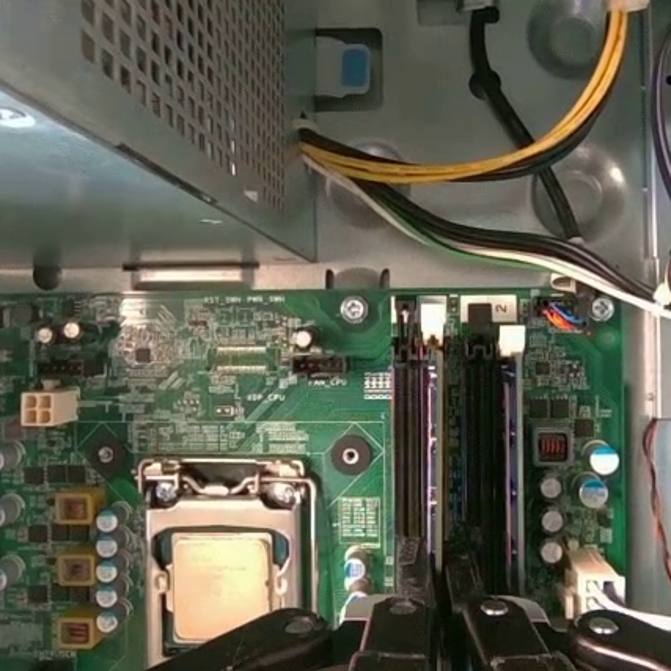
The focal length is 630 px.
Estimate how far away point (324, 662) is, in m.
0.097
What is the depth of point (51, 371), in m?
0.186
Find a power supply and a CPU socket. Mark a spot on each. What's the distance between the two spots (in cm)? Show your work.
Power supply: pixel (115, 79), depth ≈ 7.2 cm
CPU socket: pixel (223, 566), depth ≈ 18.1 cm
Offset in the image plane ≈ 10.1 cm
Depth offset = 18.1 − 7.2 = 10.9 cm
Distance = √(offset in the image plane² + depth offset²) = √(10.1² + 10.9²) = 14.9 cm
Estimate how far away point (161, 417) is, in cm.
18.9
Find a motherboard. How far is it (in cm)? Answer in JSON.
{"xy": [211, 362], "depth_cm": 18.9}
